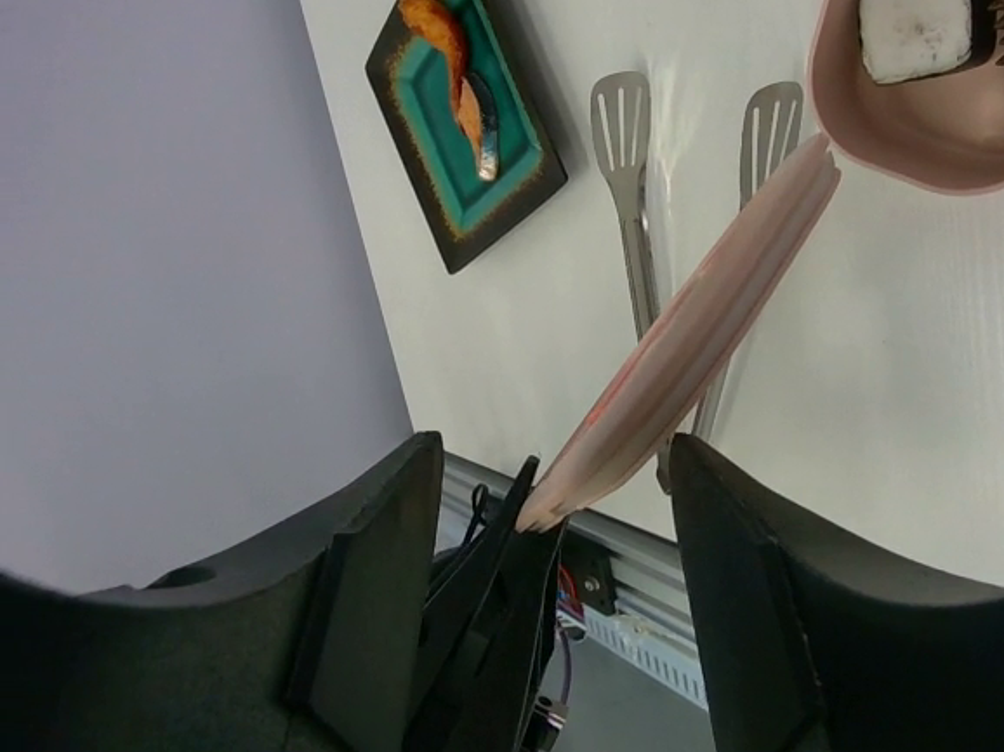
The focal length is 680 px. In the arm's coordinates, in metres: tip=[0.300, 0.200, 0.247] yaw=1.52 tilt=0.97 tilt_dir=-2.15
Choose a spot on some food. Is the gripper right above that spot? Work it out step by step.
Food: at (928, 21)
Where the gripper would land: (657, 398)
Error right in the picture ≈ -0.033 m, ignoring height (the point only appears right of the landing spot because of the viewpoint)
Error up in the picture ≈ 0.085 m
Picture right, in the arm's axes = (cos(yaw), sin(yaw)) = (cos(1.52), sin(1.52)) = (0.051, 0.999)
Picture up, in the arm's axes = (-sin(yaw), cos(yaw)) = (-0.999, 0.051)
Move = error right * picture right + error up * picture up = -0.033 * (0.051, 0.999) + 0.085 * (-0.999, 0.051) = (-0.087, -0.029) m
Target = tip + move = (0.300, 0.200) + (-0.087, -0.029) = (0.213, 0.171) m
Distance to move = sqrt((-0.087)^2 + (-0.029)^2) = 0.092 m
Lined up (within 0.02 m)? 0.092 >= 0.02, so no
